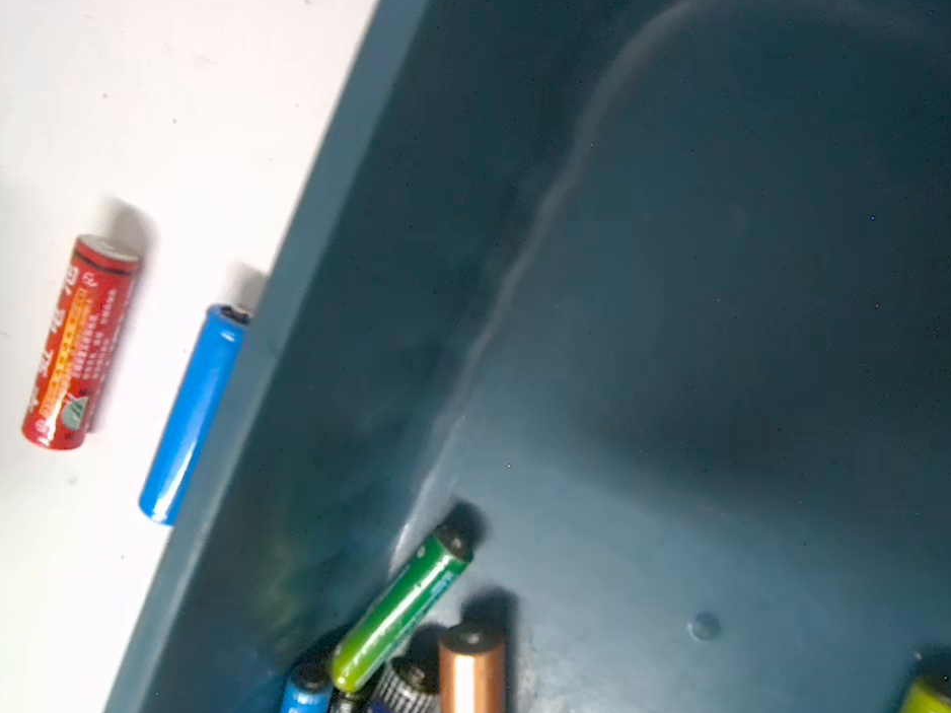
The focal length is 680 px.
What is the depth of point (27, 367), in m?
0.170
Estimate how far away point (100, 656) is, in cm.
18.2
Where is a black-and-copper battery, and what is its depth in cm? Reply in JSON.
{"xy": [472, 642], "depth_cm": 14.5}
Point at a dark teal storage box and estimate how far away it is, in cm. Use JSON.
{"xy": [865, 248], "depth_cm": 12.3}
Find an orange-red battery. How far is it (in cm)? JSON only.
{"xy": [100, 274], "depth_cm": 15.5}
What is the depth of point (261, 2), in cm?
14.1
